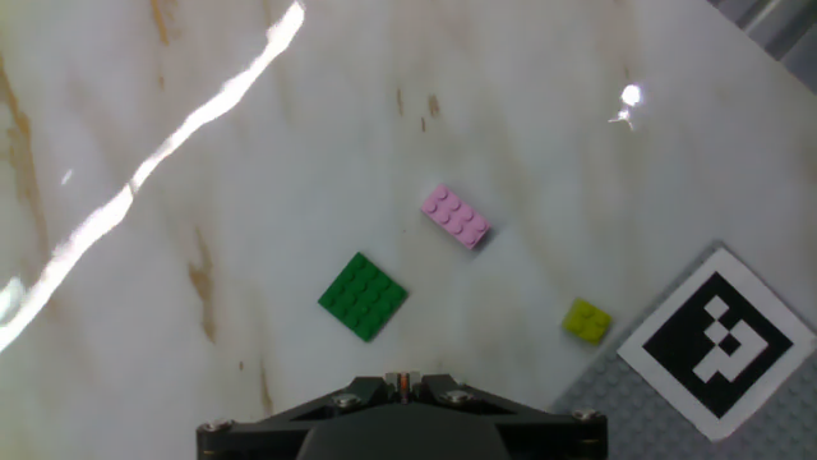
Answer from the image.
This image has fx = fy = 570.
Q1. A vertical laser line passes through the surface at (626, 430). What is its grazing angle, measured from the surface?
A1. approx. 89°

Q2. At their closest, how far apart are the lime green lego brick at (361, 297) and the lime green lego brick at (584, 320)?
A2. approx. 3.0 in

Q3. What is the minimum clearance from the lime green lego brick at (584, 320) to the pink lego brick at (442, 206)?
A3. approx. 2.1 in

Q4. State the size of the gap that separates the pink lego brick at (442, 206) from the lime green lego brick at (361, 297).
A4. approx. 1.4 in

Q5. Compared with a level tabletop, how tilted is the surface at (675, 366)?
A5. approx. 1°

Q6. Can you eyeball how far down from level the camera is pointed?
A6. approx. 87°

